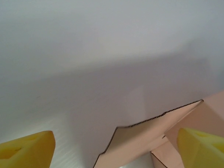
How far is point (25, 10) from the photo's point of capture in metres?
0.131

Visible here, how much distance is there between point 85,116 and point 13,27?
103 millimetres

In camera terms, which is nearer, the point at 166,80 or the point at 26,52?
the point at 26,52

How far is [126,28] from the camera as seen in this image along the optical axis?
0.637 feet

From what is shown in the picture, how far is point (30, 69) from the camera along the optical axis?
12.6 centimetres

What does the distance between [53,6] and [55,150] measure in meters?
0.140

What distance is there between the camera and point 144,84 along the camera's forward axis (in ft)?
0.643

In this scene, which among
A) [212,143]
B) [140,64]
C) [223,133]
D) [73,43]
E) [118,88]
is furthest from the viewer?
[140,64]

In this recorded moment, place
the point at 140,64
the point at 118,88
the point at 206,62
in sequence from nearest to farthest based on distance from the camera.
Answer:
1. the point at 118,88
2. the point at 140,64
3. the point at 206,62

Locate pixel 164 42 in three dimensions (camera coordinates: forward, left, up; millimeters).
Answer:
(233, -84, 68)

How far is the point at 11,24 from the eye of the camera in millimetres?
124

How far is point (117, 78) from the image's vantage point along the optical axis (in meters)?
0.174

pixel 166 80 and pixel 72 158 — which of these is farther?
pixel 166 80

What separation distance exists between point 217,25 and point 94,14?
0.344 metres

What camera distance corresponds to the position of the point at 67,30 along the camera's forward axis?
14.9 cm

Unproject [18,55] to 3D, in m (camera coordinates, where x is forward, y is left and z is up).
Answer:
(0.123, 0.081, 0.024)

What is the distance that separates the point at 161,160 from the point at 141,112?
7.0cm

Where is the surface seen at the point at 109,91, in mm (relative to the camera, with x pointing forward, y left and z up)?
(165, 3, -8)

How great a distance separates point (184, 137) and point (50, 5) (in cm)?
16.4

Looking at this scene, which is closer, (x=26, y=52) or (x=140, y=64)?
(x=26, y=52)

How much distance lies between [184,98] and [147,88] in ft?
0.279

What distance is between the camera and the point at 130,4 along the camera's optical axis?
0.205 m

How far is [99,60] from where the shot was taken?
16.4cm
